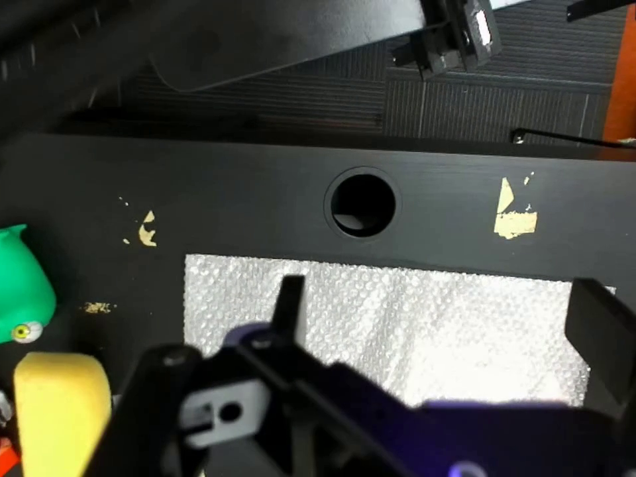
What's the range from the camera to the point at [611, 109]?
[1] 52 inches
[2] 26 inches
1
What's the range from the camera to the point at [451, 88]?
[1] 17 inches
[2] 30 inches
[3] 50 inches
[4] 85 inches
3
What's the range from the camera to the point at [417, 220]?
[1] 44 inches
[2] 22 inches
2
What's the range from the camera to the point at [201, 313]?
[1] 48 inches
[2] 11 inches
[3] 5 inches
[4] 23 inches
4
